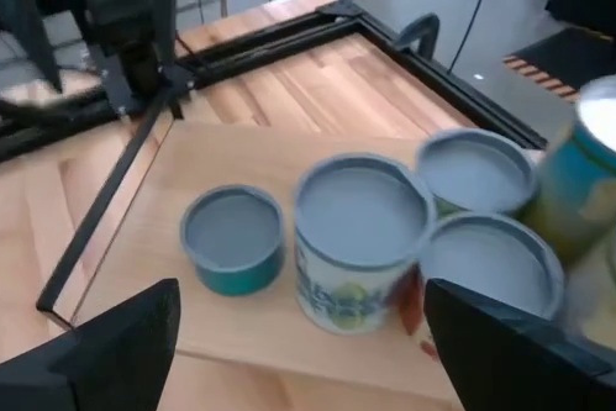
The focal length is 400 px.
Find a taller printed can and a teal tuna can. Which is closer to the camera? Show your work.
Taller printed can: pixel (604, 167), depth ~ 17.7 cm
Teal tuna can: pixel (231, 222), depth ~ 25.8 cm
Depths: 17.7 < 25.8
Answer: taller printed can
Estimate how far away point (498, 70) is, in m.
1.949
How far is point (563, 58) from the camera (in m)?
1.953
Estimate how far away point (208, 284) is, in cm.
25.3
